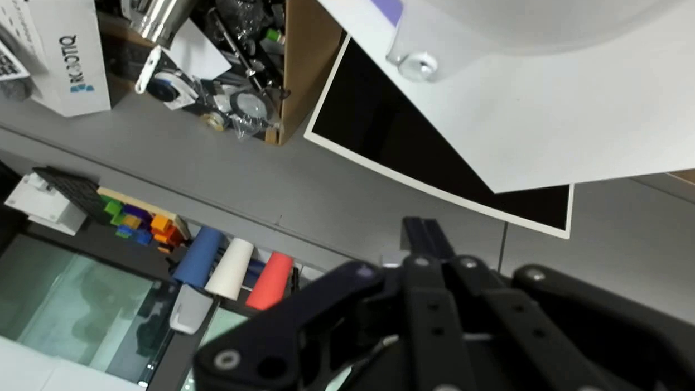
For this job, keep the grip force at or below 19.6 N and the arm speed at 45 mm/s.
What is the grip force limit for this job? The grip force limit is 19.6 N.
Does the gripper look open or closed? It looks closed.
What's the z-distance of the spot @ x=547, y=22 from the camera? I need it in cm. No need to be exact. The spot @ x=547, y=22 sits about 15cm away.
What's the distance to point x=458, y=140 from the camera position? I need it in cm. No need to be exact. The depth is 52cm.
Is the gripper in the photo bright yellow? No, the gripper is black.
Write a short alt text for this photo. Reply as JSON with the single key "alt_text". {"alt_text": "A black robot gripper above a grey surface with a cardboard box of parts, a black sheet with a white border, and a row of blue, white and red cups."}
